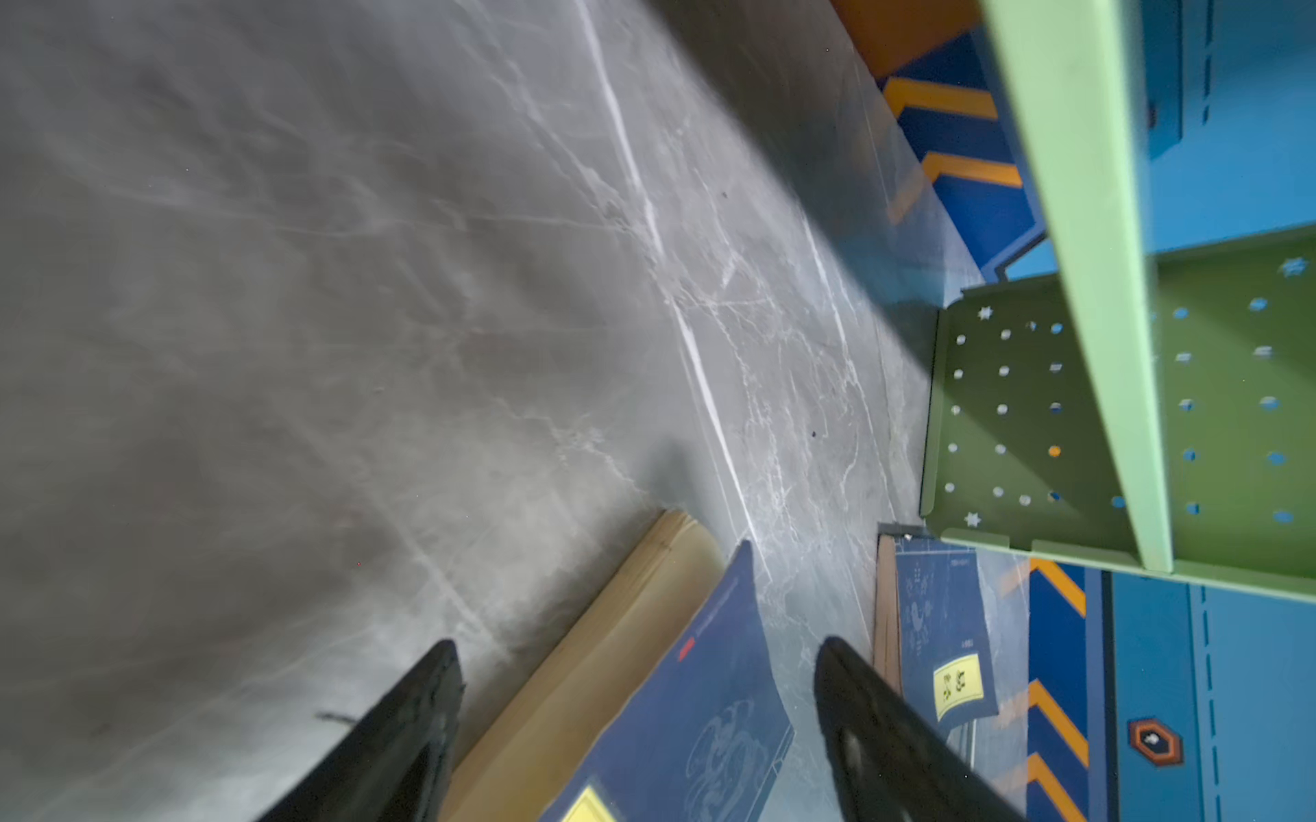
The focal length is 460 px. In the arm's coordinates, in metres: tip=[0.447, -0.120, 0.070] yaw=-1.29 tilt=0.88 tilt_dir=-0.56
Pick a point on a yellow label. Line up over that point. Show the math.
Yellow label: pixel (957, 680)
Going straight down, the gripper lands at: (510, 600)
Offset right in the picture ≈ 0.368 m
Offset up in the picture ≈ -0.133 m
Picture right, in the arm's axes = (cos(yaw), sin(yaw)) = (cos(-1.29), sin(-1.29)) = (0.277, -0.961)
Picture up, in the arm's axes = (-sin(yaw), cos(yaw)) = (0.961, 0.277)
Move = offset right × picture right + offset up × picture up = 0.368 × (0.277, -0.961) + (-0.133) × (0.961, 0.277) = (-0.026, -0.390) m
New position = tip + move = (0.447, -0.120) + (-0.026, -0.390) = (0.421, -0.510) m
Length of the move = √((-0.026)² + (-0.390)²) = 0.391 m
Already lined up (within 0.02 m)? 0.391 ≥ 0.02, so no
